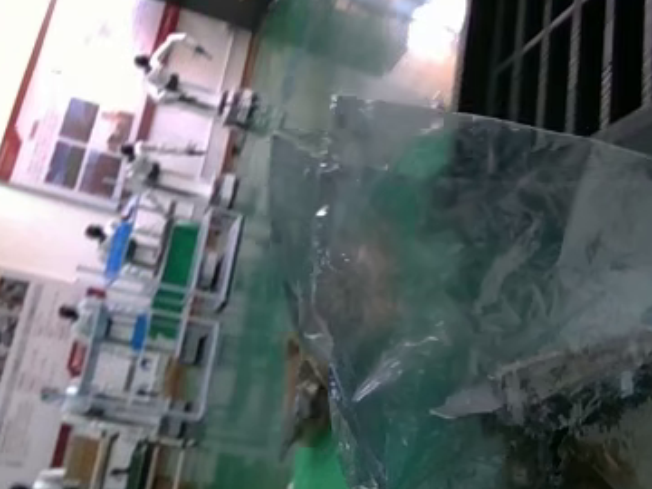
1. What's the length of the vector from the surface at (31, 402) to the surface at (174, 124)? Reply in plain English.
The distance is about 3.32 metres.
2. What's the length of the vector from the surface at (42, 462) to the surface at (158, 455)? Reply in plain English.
The distance is about 1.51 metres.
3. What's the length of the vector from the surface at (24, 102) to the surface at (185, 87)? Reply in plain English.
The distance is about 1.72 metres.
